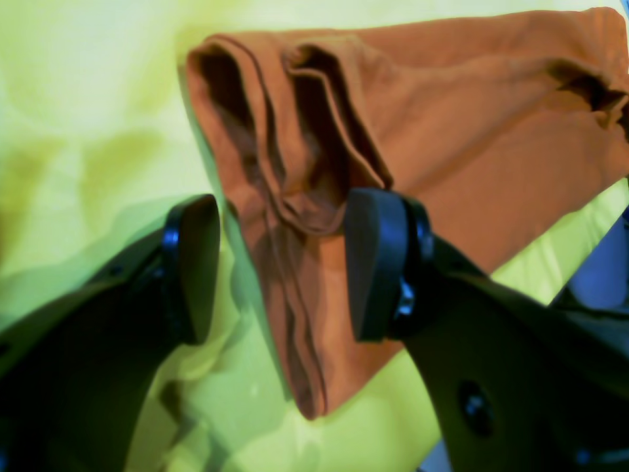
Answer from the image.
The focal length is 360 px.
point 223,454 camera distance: 5 inches
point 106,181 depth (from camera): 4 inches
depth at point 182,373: 5 inches
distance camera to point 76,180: 4 inches
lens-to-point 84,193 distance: 4 inches
